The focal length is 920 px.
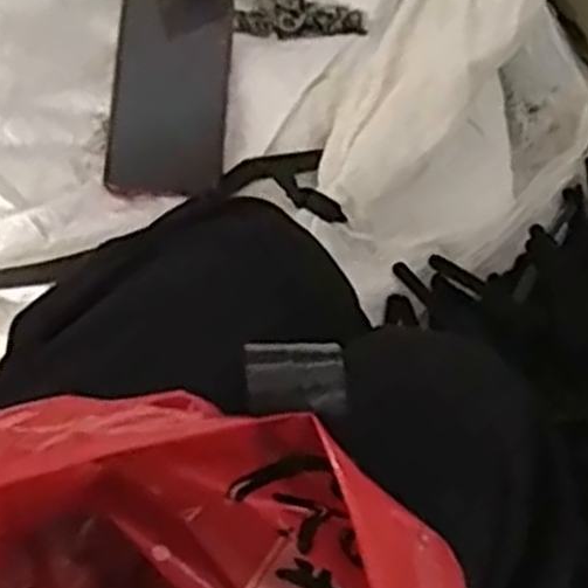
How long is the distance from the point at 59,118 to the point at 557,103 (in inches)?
14.14

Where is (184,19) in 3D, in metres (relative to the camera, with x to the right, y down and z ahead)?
(-0.073, -0.188, 0.696)

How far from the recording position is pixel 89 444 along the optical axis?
10.37 inches

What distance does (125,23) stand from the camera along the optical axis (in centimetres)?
70.0

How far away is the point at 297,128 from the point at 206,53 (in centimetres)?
8.9

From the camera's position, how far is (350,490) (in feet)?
0.83

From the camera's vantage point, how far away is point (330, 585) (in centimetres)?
29.8

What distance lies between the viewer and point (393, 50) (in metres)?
0.63

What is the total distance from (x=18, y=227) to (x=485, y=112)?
330 millimetres

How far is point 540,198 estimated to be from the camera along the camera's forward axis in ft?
2.20

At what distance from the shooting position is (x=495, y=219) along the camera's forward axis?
0.67 meters

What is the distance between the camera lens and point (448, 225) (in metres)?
0.67

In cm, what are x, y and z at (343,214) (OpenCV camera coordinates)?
(3.5, -5.2, 64.2)

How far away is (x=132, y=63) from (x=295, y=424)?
0.49 meters

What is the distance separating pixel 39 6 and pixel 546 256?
0.39m

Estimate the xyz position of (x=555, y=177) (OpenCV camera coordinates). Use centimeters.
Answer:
(19.0, -8.4, 67.0)

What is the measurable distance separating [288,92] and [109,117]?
0.405ft

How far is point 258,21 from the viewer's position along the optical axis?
0.73 m
